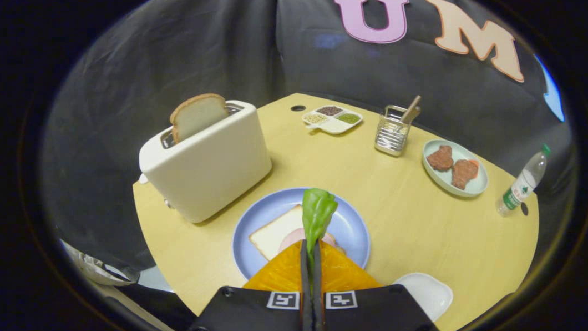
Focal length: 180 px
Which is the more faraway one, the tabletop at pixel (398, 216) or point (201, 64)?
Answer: point (201, 64)
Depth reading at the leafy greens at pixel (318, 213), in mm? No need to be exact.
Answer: 135 millimeters
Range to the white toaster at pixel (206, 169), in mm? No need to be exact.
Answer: 266 millimeters
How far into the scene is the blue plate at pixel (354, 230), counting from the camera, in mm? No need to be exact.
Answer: 261 millimeters
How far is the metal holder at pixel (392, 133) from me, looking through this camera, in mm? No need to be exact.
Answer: 374 millimeters
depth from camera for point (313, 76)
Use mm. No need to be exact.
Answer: 749 millimeters
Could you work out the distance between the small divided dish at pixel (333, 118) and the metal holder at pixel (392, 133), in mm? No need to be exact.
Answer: 217 millimeters
